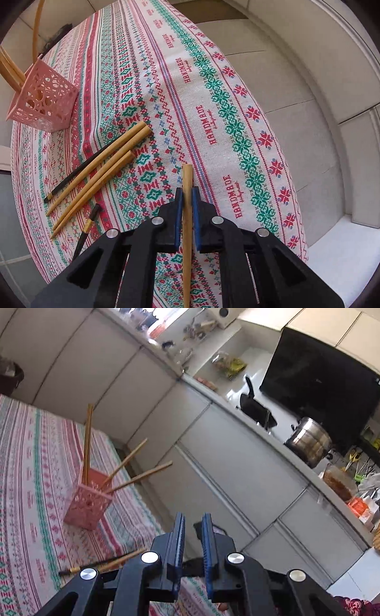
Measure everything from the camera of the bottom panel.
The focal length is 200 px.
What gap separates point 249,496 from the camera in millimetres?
886

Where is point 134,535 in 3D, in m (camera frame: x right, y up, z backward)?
(-0.127, -0.166, -0.419)

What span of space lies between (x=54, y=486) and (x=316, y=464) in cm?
122.5

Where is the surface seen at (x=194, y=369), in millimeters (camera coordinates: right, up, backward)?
(36, 826, -1653)

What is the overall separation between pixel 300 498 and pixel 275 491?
0.126m

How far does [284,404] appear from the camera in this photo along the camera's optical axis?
1.369 metres

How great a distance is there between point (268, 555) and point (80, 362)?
134.5 centimetres

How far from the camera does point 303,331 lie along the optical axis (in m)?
1.048

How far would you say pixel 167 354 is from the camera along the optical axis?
50.74 inches

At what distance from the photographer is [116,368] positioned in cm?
102.3

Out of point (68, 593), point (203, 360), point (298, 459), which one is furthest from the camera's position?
point (203, 360)

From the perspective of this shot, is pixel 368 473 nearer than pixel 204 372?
Yes

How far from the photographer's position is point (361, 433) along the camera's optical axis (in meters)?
0.965

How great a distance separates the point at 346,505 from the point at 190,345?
179.3 cm

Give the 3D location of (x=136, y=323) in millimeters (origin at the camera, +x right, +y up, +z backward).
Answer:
(-426, 1099, -1251)

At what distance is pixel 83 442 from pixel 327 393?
4.711 ft

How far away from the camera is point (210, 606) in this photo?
373 mm

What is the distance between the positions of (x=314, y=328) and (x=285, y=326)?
0.226 meters

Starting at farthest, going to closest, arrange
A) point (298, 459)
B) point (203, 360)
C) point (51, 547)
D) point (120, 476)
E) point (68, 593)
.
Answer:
point (203, 360) > point (298, 459) > point (120, 476) > point (51, 547) > point (68, 593)

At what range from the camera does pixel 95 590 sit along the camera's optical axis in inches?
2.11

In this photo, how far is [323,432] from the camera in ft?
3.072

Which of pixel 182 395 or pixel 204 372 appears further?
pixel 204 372

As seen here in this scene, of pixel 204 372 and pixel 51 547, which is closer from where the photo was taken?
pixel 51 547
